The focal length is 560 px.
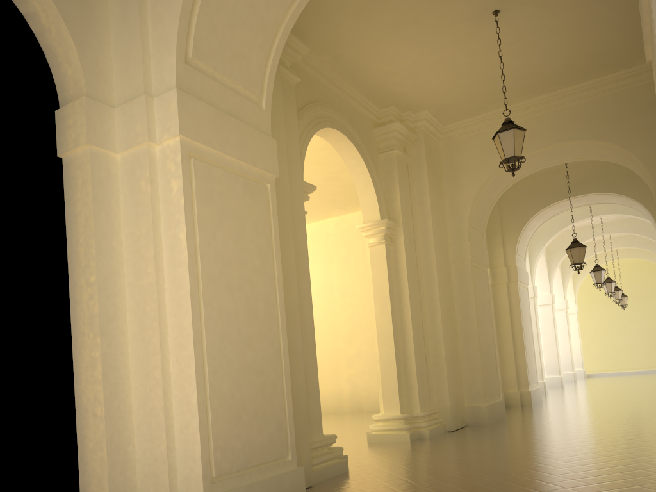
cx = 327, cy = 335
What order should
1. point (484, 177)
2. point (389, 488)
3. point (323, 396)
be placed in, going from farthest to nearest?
point (323, 396) → point (484, 177) → point (389, 488)

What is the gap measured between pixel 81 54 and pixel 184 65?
904 millimetres

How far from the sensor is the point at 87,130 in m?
4.93

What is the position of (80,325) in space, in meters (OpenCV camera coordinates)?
(-2.21, -0.09, 5.00)

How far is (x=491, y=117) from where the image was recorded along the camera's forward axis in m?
11.9

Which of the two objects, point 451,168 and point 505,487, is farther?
point 451,168

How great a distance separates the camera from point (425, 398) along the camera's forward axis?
1121 centimetres

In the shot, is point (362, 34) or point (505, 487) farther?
point (362, 34)

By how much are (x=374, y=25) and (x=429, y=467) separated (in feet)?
21.7

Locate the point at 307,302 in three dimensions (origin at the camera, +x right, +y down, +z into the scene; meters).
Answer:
(-0.28, -0.47, 7.87)

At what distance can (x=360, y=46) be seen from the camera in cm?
907

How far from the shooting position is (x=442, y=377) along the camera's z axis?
11.5 meters

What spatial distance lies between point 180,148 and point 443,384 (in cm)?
792

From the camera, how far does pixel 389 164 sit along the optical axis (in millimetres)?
11303

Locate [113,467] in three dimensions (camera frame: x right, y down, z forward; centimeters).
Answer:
(-185, 114, 483)

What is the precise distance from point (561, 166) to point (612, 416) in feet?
24.3

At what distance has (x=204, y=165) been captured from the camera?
520 centimetres

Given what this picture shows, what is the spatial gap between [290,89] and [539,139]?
19.6ft

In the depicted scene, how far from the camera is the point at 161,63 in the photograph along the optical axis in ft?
16.7

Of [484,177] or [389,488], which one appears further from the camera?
[484,177]

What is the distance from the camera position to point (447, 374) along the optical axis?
37.6 feet

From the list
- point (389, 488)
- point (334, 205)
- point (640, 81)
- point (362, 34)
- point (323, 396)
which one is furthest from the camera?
point (323, 396)

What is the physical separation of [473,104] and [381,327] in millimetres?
4957
